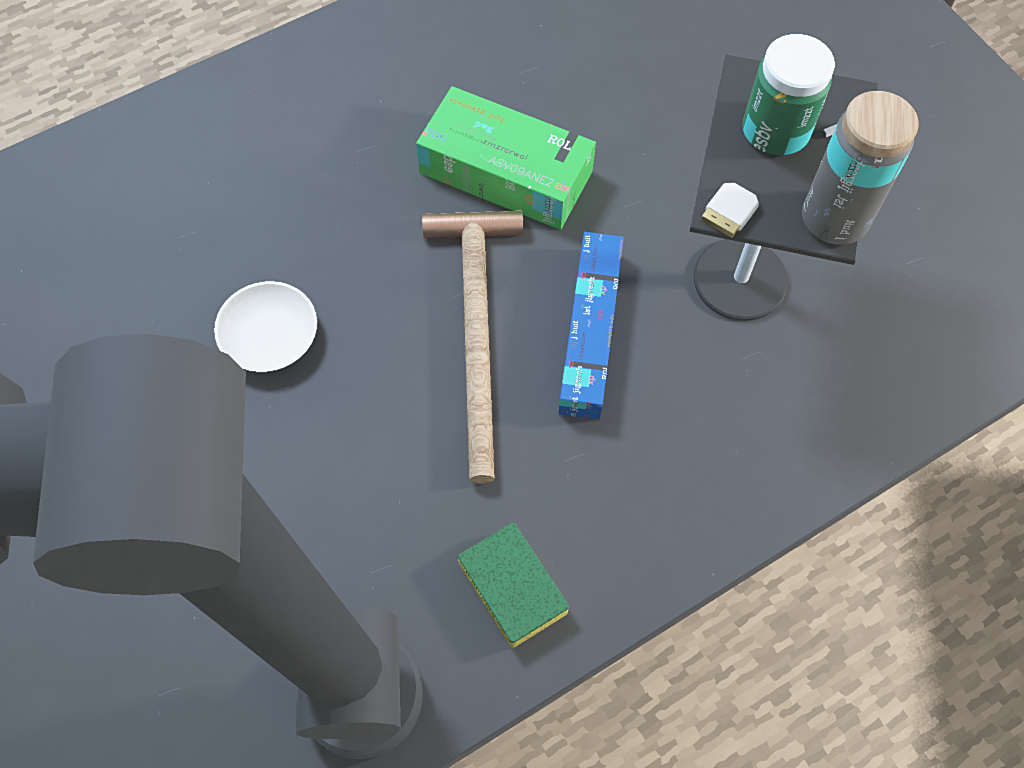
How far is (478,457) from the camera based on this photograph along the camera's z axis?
3.712 feet

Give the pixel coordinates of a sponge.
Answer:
(513,584)

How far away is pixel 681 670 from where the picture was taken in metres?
1.805

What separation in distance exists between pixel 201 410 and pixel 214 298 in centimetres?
77.2

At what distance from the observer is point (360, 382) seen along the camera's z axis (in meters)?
1.193

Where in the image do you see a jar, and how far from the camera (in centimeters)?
(859,166), 89.3 centimeters

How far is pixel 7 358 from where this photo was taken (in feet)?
3.944

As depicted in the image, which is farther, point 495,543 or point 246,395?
point 246,395

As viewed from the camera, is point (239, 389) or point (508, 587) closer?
point (239, 389)

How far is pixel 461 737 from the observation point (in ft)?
3.420

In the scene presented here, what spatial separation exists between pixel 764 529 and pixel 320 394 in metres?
0.473

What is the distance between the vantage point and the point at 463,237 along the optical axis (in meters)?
1.247

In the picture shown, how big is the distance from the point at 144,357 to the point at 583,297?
2.450ft

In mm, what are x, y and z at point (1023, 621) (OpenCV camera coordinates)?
(827, 384, 1842)

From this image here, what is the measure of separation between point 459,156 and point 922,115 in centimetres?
55.6

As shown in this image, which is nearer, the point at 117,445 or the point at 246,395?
the point at 117,445

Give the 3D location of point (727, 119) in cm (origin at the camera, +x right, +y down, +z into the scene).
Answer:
(20.0, -24.5, 105.5)

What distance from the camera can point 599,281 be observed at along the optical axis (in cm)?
120.2

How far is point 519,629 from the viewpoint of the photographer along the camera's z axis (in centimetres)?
105.9
